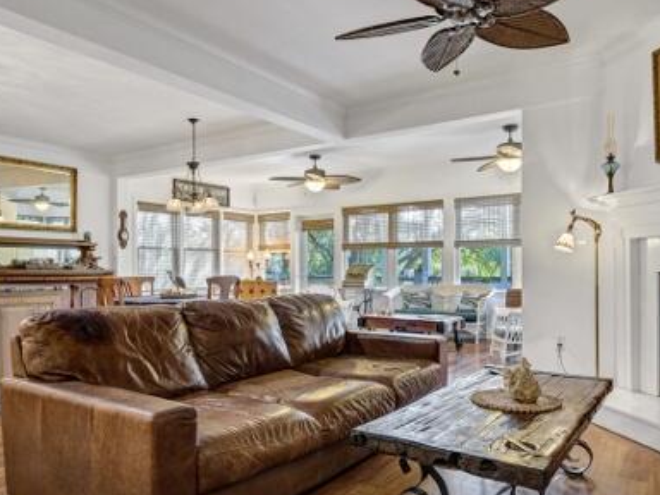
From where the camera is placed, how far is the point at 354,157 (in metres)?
7.76

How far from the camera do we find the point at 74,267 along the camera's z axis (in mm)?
6586

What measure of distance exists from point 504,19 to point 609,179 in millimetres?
1760

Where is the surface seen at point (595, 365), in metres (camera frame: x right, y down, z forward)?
(2.04, 0.91, 3.90)

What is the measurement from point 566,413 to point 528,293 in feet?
7.50

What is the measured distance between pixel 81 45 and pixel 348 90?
7.68 feet

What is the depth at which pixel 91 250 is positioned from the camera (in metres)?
7.23

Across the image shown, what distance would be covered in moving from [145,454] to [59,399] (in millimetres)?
560

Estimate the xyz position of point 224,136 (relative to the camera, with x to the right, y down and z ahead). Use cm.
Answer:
(-126, -131, 643)

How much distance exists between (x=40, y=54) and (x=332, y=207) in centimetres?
582

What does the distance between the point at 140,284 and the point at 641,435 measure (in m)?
5.96

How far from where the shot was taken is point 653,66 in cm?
361

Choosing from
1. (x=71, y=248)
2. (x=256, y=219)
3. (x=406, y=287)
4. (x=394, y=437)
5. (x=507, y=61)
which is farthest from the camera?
(x=256, y=219)

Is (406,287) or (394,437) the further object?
(406,287)

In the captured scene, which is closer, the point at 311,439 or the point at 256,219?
the point at 311,439

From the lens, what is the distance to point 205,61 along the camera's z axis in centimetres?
401

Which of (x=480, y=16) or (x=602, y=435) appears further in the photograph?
(x=602, y=435)

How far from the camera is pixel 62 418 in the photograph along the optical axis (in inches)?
80.7

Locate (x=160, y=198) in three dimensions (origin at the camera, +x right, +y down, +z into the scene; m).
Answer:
(-2.74, -0.77, 8.65)

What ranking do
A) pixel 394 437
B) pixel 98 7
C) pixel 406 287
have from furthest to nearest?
pixel 406 287
pixel 98 7
pixel 394 437

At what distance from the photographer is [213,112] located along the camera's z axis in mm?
5621

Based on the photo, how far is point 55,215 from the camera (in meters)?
6.98

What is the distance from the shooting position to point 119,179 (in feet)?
25.0
